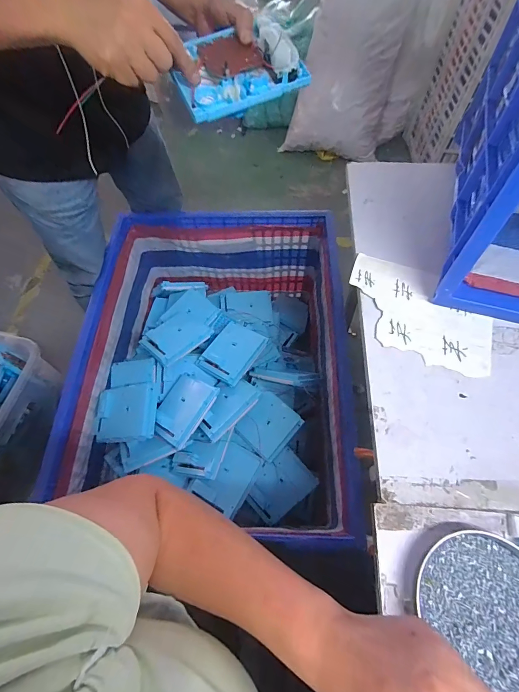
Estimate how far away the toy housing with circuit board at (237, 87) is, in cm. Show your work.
Edges: (187, 109), (301, 61)
Actual size ≈ 16.7 cm
Apparent size = √((301 - 187)² + (109 - 61)²) = 124 px
Focal length ≈ 330 px
Depth = focal length × actual size / apparent size = 330 × 16.7 / 124 = 44.4 cm
